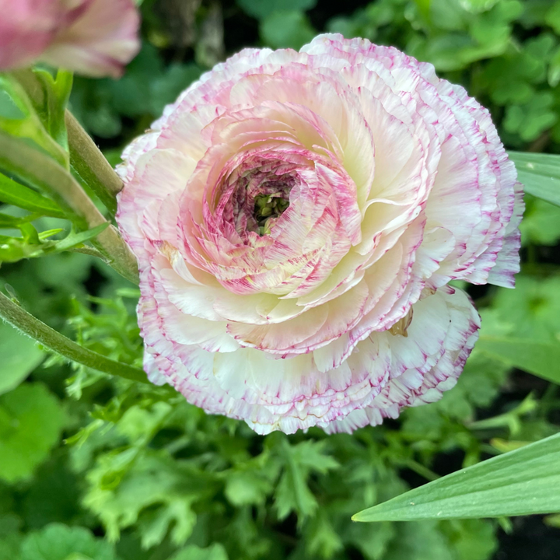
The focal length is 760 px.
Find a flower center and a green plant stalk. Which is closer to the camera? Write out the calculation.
Flower center: pixel (259, 197), depth ≈ 18.7 cm
Green plant stalk: pixel (80, 149), depth ≈ 15.3 cm
Depths: 15.3 < 18.7
Closer: green plant stalk
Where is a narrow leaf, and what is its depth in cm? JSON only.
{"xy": [80, 237], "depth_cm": 14.4}
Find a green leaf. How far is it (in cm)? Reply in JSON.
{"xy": [299, 476], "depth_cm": 27.1}
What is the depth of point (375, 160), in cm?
17.0
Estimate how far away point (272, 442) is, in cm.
28.6
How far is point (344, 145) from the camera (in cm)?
17.4
